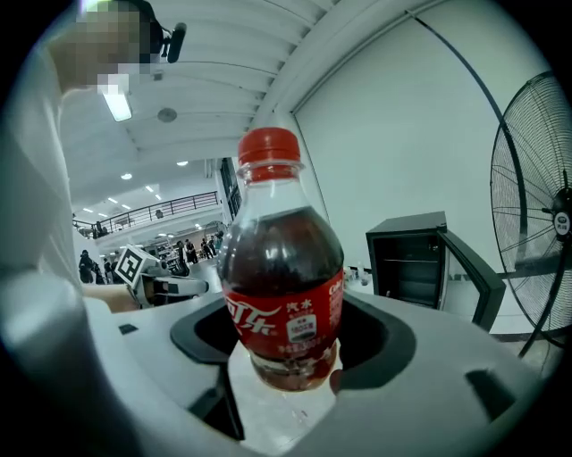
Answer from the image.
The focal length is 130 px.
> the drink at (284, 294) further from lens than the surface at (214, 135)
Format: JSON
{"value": false}
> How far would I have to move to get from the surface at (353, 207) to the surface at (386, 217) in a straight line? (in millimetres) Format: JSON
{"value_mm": 335}
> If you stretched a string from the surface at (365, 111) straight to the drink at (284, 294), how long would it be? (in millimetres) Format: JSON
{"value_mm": 1447}
